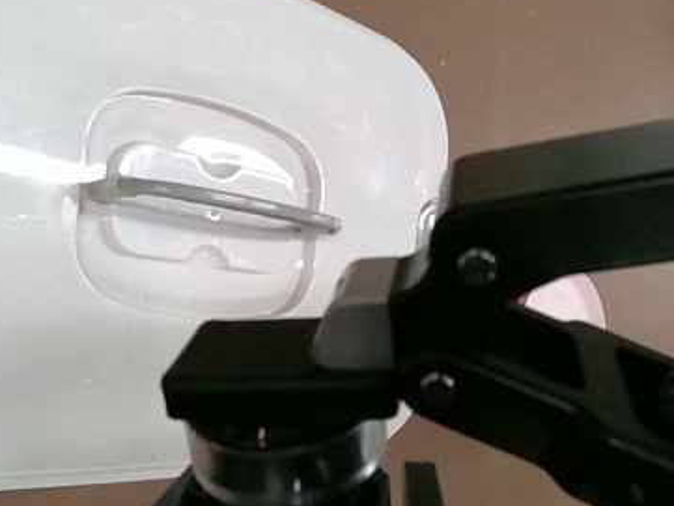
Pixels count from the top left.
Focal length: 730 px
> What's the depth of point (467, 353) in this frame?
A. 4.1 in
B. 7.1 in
A
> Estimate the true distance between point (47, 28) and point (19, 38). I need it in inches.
0.5 in
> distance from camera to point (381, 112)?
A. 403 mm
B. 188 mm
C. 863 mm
A
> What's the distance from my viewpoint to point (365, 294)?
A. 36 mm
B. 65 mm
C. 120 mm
C
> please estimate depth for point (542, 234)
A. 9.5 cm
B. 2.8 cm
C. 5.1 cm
A
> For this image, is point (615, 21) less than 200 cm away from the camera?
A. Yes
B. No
A
